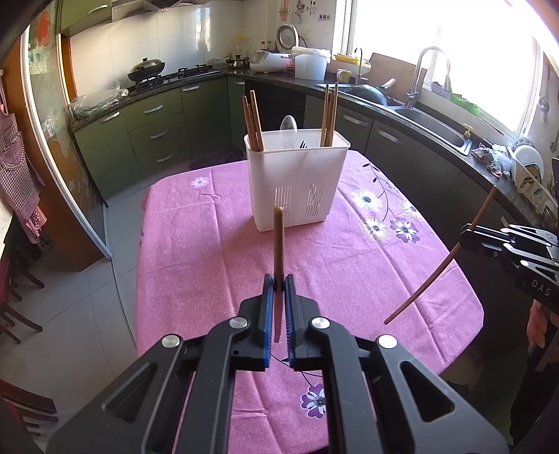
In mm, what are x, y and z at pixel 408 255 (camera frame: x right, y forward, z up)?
(244, 345, -49)

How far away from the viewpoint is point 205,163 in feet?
5.81

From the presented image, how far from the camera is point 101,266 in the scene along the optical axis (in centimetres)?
105.7

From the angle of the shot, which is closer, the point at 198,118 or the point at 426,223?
the point at 426,223

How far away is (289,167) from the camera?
277 millimetres

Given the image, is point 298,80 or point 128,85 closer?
point 298,80

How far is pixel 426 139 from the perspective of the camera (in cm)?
58.4

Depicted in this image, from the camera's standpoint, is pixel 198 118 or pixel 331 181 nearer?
pixel 331 181

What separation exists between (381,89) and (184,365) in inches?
50.92

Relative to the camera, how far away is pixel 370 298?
0.29 metres

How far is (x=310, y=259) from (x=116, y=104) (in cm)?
162.6

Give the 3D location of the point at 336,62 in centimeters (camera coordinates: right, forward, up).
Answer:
(42.4, 115.5, 119.1)

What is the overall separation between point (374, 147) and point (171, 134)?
146.9 centimetres

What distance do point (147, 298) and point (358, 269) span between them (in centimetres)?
33.8

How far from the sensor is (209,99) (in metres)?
1.44

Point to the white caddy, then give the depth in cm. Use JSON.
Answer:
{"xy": [297, 182], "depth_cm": 30.1}

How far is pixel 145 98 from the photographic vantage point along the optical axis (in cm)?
109.7

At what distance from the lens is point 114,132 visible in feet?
3.61
